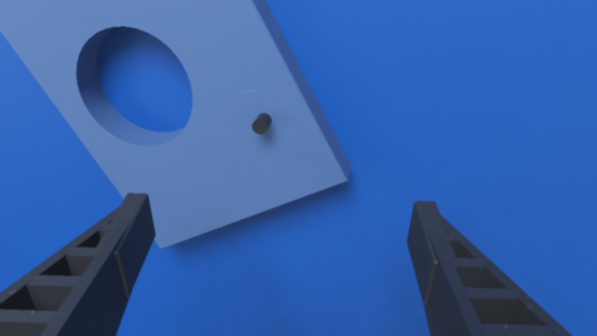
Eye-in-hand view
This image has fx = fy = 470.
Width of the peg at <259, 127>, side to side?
5 mm
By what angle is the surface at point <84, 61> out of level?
90 deg
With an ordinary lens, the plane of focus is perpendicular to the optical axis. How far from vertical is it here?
60 deg
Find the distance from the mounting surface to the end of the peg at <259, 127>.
6 mm
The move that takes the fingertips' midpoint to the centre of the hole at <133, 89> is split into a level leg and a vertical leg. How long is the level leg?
63 mm
